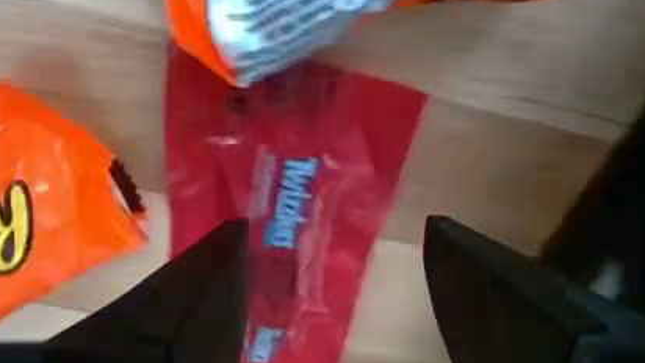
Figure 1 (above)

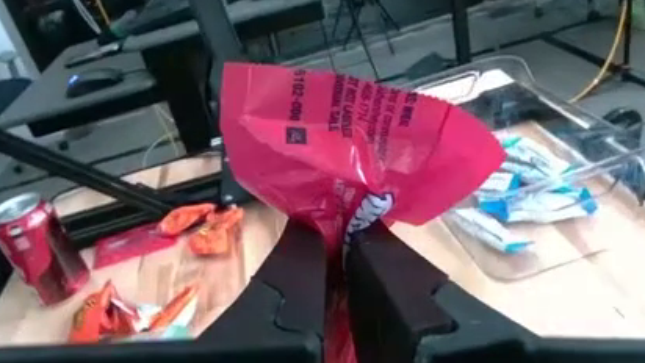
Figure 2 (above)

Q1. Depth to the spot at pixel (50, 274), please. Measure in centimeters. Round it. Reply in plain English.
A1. The image puts the spot at pixel (50, 274) at a depth of 56 cm.

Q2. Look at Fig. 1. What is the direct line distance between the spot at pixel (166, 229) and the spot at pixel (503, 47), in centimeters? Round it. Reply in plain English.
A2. The vector from the spot at pixel (166, 229) to the spot at pixel (503, 47) has a length of 9 cm.

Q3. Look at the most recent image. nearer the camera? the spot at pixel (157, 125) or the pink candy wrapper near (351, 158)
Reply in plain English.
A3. Of the two, the spot at pixel (157, 125) and the pink candy wrapper near (351, 158), the one nearest the camera is the pink candy wrapper near (351, 158).

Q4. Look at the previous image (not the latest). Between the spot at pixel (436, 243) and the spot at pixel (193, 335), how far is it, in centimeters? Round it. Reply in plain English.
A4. The actual distance between the spot at pixel (193, 335) and the spot at pixel (436, 243) is close to 5 cm.

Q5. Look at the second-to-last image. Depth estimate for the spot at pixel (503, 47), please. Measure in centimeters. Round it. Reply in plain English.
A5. The spot at pixel (503, 47) appears at a camera distance of 11 cm.

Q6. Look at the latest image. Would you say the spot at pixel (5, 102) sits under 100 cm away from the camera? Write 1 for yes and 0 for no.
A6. 0

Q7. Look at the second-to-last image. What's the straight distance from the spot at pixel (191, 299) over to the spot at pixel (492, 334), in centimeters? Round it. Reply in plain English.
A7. The vector from the spot at pixel (191, 299) to the spot at pixel (492, 334) has a length of 5 cm.

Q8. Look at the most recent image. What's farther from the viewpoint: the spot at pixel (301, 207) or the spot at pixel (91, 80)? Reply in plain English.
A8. Given the spot at pixel (301, 207) and the spot at pixel (91, 80), the farther one from the lens is the spot at pixel (91, 80).

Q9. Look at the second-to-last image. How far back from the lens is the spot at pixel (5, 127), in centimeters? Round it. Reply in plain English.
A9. The spot at pixel (5, 127) is at a depth of 11 cm.

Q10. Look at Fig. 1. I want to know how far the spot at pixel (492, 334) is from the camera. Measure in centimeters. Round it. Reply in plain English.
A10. The camera is separated from the spot at pixel (492, 334) by 8 cm.

